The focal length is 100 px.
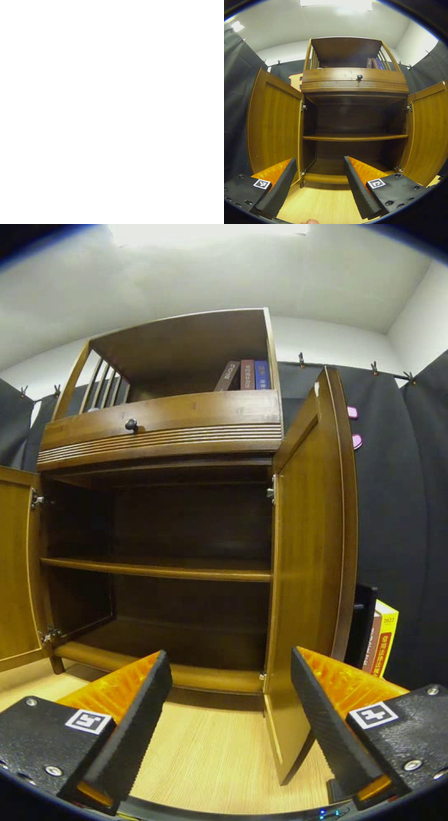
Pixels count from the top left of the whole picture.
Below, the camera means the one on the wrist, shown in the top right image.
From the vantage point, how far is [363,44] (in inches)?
24.58

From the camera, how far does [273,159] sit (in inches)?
9.07

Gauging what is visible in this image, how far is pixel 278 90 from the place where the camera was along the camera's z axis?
0.893 feet

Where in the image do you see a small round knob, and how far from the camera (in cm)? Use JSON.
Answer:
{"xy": [359, 76], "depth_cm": 43.4}

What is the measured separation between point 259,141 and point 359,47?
0.947 meters

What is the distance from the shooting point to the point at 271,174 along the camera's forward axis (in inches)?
3.02

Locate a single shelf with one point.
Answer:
(354,137)

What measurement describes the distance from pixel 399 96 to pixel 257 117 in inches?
23.08

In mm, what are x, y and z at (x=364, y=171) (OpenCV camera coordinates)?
(39, 81, 99)

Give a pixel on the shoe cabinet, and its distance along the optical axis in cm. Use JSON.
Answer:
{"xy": [354, 124], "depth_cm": 78.5}

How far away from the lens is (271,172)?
81 mm

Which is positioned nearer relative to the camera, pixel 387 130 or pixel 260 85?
pixel 260 85

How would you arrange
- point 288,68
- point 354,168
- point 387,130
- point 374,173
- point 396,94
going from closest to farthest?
point 374,173
point 354,168
point 396,94
point 387,130
point 288,68

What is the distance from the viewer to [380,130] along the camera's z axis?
30.48 inches

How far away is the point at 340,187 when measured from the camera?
41.9cm

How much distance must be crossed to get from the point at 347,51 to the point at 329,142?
2.955 ft

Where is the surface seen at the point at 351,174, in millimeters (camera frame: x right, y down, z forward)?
(23, 84, 98)

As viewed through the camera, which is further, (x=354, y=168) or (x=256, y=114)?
(x=256, y=114)

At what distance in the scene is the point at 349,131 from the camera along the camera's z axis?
0.782 metres

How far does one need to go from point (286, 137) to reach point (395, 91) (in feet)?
1.758
